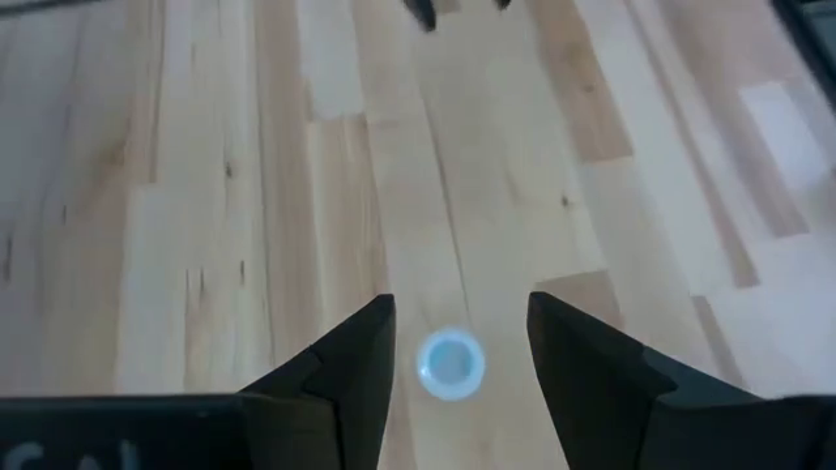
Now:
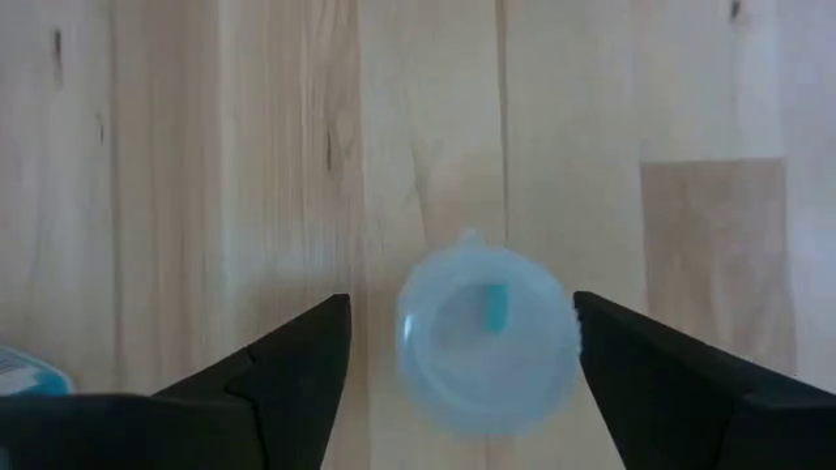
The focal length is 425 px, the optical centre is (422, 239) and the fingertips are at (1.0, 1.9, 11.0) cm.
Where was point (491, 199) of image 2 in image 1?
[460, 314]
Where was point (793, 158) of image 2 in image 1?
[612, 269]
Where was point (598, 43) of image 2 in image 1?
[502, 226]
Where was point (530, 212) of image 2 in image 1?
[482, 317]
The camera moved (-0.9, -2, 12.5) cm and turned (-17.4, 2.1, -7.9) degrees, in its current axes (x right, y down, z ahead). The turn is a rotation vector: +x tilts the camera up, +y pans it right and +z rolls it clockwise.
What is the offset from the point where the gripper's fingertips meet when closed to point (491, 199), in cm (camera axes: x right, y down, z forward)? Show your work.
Match in image 1: (460, 314)
Lens distortion: small
With the camera's turn undone = (460, 314) rotated by (17.4, -2.1, 7.9) degrees = (442, 188)
Shift in x = 442 - 491 = -49 px
Pixels from centre = 442 - 422 = 20 px
Depth = (focal length × move right - pixels from centre × move ahead) / shift = (425 × (-0.9) - 20 × 12.5) / (-49) = (-382.5 - 250) / (-49) = -632.5 / (-49) = 12.9 cm
Right of the camera = (x - centre x) × depth / focal length = (491 - 422) × 12.9 / 425 = 2.1 cm
Down from the camera = (y - centre y) × depth / focal length = (199 - 239) × 12.9 / 425 = -1.2 cm
Offset = (right, down, depth) - fingertips = (2.1, -1.2, 12.9) - (1.0, 1.9, 11.0) = (1.1, -3.1, 1.9) cm
Between the fingers? no
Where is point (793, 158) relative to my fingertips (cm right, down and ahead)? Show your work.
Match in image 1: (612, 269)
Lens distortion: small
With the camera's turn undone = (612, 269) rotated by (17.4, -2.1, 7.9) degrees = (599, 164)
Shift in x = 599 - 793 = -194 px
Pixels from centre = 599 - 422 = 177 px
Depth = (focal length × move right - pixels from centre × move ahead) / shift = (425 × (-0.9) - 177 × 12.5) / (-194) = (-382.5 - 2212.5) / (-194) = -2595 / (-194) = 13.4 cm
Right of the camera ≈ 11.9 cm
Down from the camera ≈ -2.6 cm
Offset = (right, down, depth) - fingertips = (11.9, -2.6, 13.4) - (1.0, 1.9, 11.0) = (10.9, -4.5, 2.4) cm
Between the fingers? no
